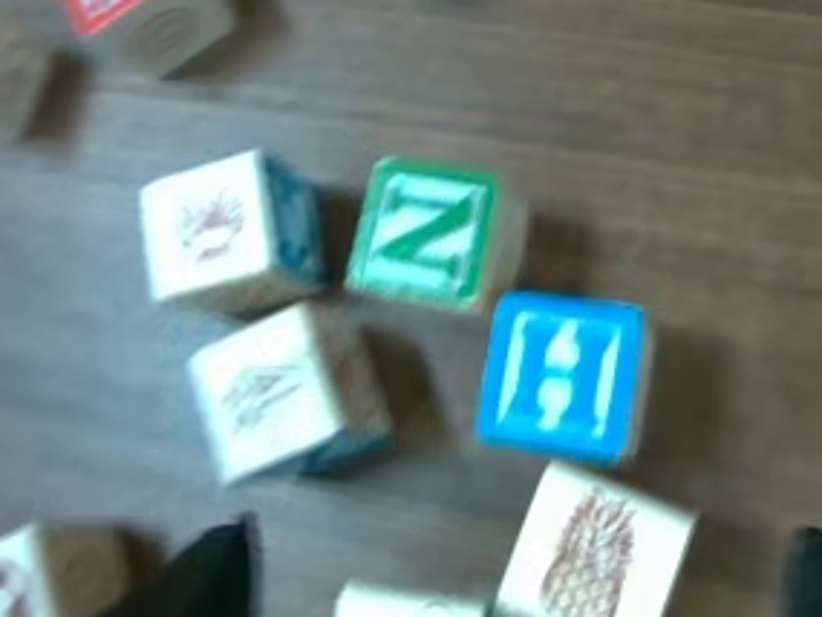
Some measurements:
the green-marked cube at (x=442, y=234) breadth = 0.035 metres
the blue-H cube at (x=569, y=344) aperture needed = 0.032 metres
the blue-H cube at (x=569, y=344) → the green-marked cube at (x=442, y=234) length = 0.036 metres
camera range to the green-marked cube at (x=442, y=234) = 0.200 metres
